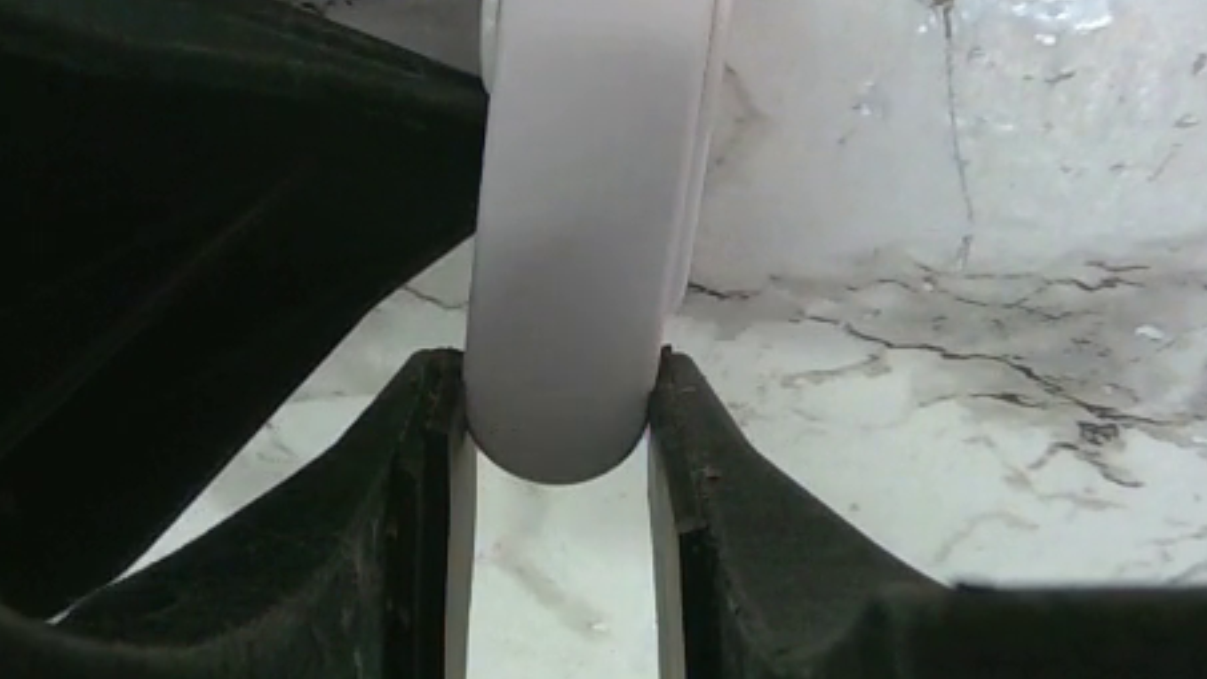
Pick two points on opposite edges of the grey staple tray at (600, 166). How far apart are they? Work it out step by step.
Actual size ≈ 2.4 cm
Edges: (480, 195), (697, 221)
Size in the image = sqrt((697 - 480)^2 + (221 - 195)^2) = 219 px
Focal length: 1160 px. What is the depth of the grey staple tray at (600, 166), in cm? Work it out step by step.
Depth = focal length * actual size / size in the image = 1160 * 2.4 / 219 = 12.7 cm
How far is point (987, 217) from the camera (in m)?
0.156
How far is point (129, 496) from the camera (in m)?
0.118
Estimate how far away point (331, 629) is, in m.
0.069
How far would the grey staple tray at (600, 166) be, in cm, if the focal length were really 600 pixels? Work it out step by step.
Depth = focal length * actual size / size in the image = 600 * 2.4 / 219 = 6.6 cm
